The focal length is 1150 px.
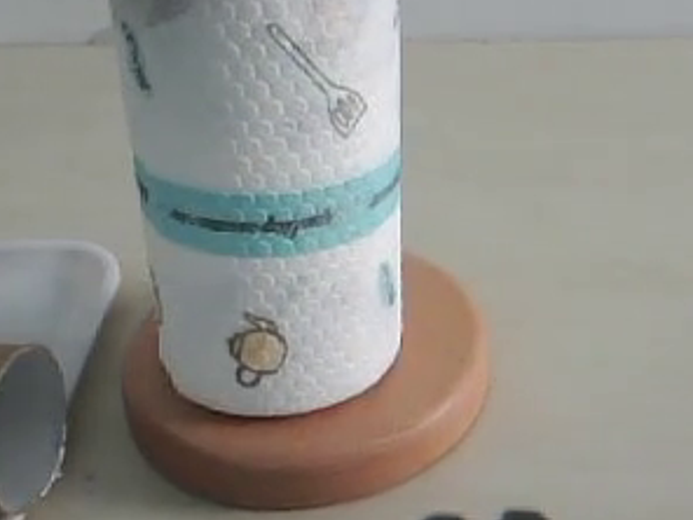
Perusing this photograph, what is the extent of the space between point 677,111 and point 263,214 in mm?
325

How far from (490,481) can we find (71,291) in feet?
0.643

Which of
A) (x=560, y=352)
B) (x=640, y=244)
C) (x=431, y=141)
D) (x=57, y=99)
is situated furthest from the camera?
(x=57, y=99)

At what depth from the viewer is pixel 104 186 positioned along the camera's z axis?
1.835ft

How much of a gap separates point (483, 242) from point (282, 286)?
0.171m

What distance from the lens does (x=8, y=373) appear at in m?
0.350

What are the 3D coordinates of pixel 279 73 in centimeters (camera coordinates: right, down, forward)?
(-1.7, -4.7, 30.1)

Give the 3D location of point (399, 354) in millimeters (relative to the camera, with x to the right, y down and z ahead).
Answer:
(18, 33, 397)

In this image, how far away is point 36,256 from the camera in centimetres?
49.6

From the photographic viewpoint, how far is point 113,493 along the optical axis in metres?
0.384

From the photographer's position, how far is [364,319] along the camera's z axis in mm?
368

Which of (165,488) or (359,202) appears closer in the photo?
(359,202)

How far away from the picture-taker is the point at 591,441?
14.98 inches

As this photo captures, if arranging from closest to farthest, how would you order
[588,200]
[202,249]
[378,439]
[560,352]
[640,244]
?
[202,249], [378,439], [560,352], [640,244], [588,200]

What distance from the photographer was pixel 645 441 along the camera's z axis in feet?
1.240

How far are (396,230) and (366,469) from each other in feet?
0.248

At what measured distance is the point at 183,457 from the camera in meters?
0.369

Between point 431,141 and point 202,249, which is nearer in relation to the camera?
point 202,249

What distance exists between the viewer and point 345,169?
329 millimetres

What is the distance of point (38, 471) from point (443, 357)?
0.133 metres

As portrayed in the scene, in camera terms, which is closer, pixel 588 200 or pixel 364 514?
pixel 364 514

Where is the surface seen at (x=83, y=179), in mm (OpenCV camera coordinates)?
(-122, -38, 565)

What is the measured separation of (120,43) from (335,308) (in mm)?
99
